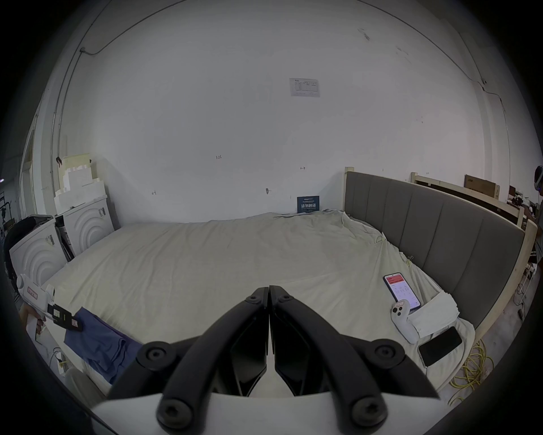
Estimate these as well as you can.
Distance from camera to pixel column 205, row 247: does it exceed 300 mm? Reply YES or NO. YES
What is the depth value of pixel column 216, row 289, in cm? approximately 48.2 cm
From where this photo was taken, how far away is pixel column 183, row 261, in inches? approximately 24.9 in
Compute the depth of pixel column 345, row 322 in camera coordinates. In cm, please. approximately 33.0 cm
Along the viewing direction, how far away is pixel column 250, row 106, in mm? approximately 963 mm
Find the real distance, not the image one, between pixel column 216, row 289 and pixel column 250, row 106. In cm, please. approximately 113.4 cm
